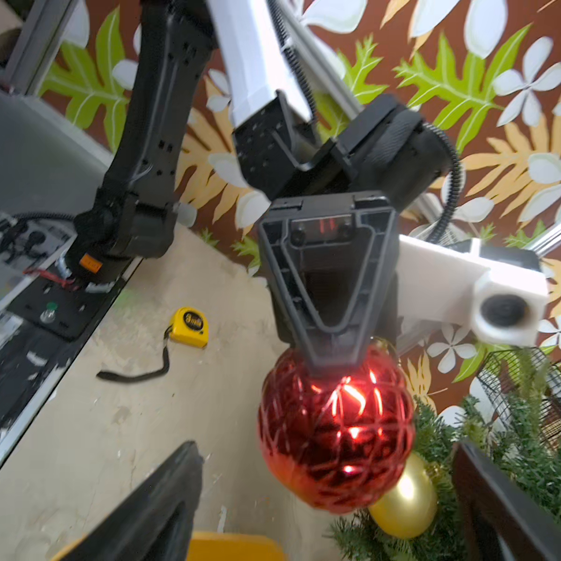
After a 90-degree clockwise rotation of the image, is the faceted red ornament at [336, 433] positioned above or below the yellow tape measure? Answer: below
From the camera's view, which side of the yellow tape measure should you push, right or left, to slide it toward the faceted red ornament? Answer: left
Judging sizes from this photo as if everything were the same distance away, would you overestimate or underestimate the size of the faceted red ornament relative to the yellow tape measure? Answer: overestimate
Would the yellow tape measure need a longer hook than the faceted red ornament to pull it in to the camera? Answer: yes
